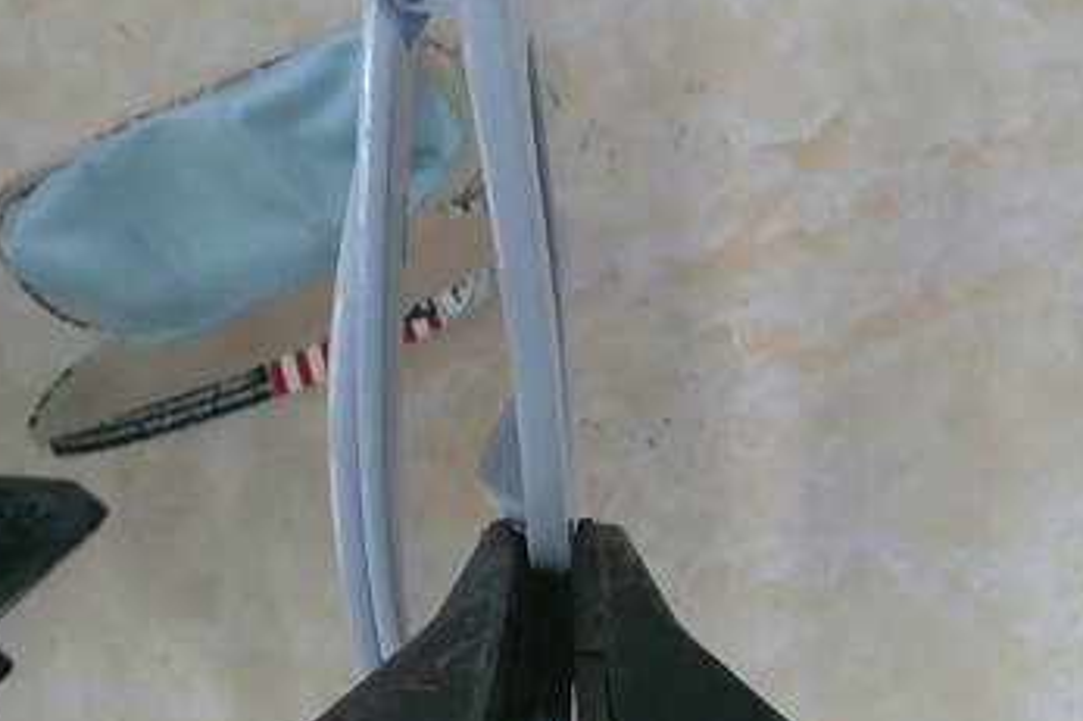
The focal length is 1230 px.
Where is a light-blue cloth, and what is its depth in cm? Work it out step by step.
Pixel: (201, 210)
Edge pixels: (167, 111), (252, 305)
Size in pixels = sqrt((252 - 167)^2 + (305 - 111)^2) = 212 px
Actual size ≈ 6.7 cm
Distance = focal length * actual size / size in pixels = 1230 * 6.7 / 212 = 38.9 cm
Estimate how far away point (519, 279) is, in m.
0.119
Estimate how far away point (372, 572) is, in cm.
13.8
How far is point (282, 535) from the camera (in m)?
0.391
